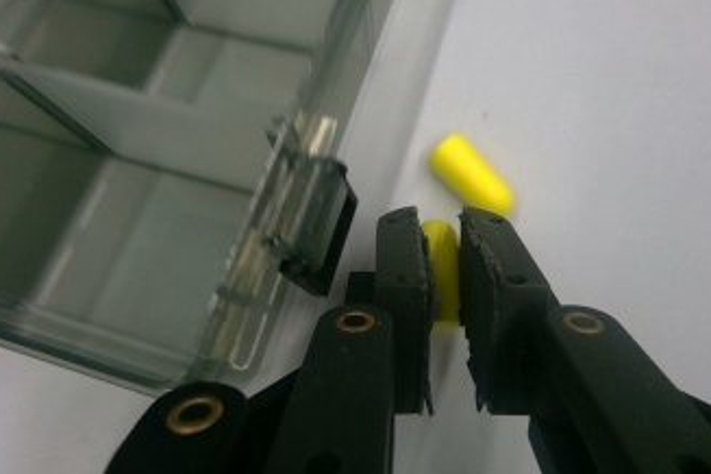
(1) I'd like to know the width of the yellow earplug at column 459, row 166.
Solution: approximately 1.1cm
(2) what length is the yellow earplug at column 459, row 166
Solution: approximately 2.5cm
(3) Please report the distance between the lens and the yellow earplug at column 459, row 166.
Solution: approximately 12.3cm
